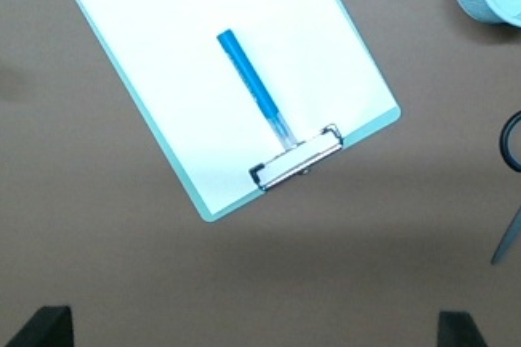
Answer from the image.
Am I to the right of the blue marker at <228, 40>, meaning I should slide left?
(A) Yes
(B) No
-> A
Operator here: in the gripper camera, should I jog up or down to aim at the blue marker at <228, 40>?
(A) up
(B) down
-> A
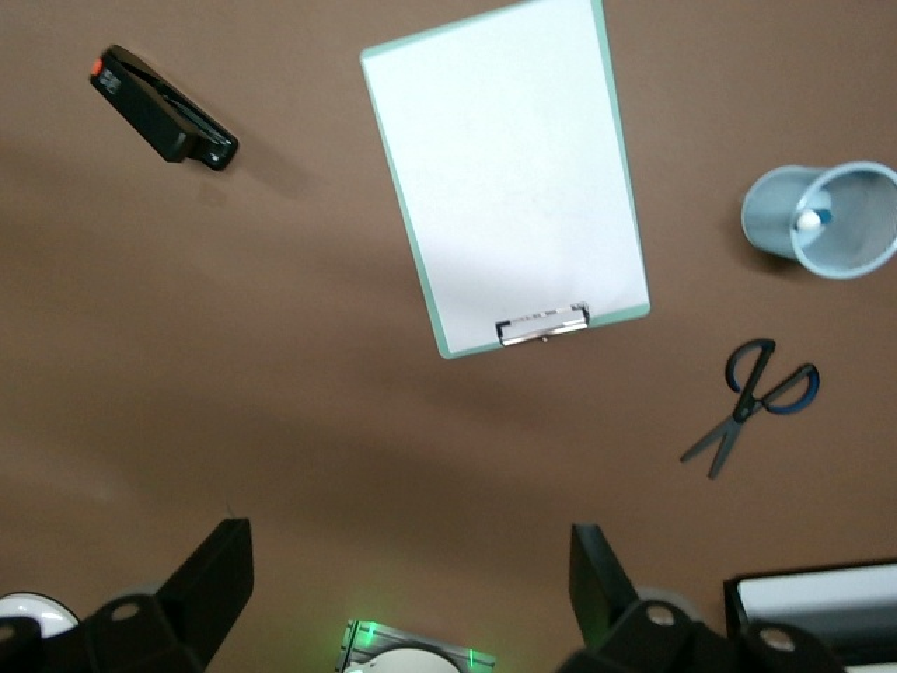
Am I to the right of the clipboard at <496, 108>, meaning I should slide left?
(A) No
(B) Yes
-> A
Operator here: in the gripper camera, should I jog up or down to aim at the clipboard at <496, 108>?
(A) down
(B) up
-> B
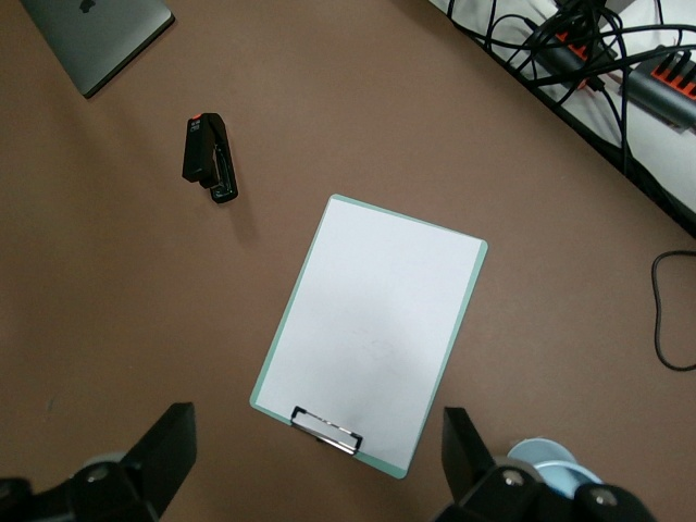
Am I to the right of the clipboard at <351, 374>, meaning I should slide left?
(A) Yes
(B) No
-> B
